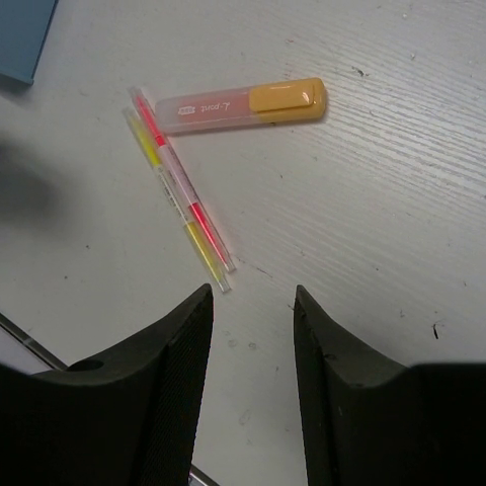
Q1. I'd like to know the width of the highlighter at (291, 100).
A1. around 0.9 in

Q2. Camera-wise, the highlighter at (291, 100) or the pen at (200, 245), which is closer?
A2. the highlighter

